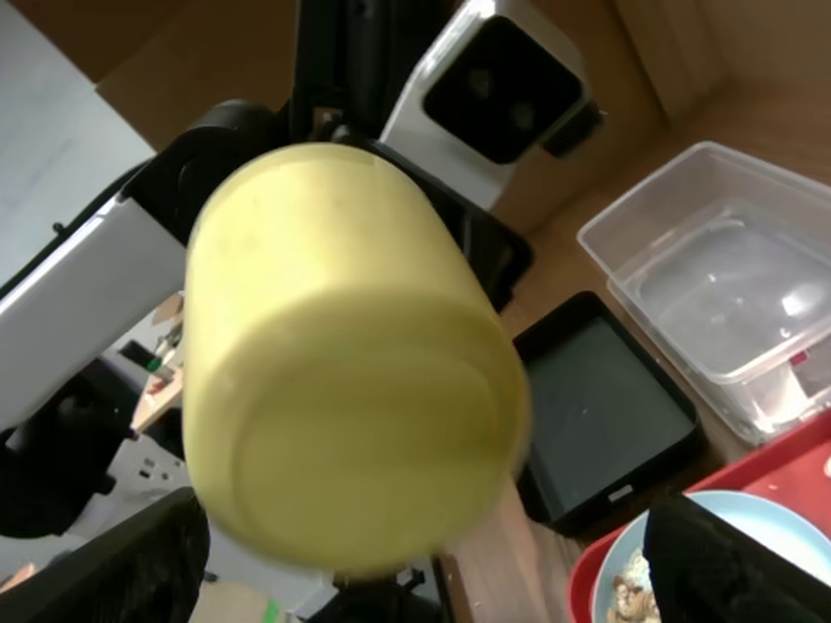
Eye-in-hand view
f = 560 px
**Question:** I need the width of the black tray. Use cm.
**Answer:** 17.1 centimeters

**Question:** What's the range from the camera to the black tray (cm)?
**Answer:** 56.9 centimeters

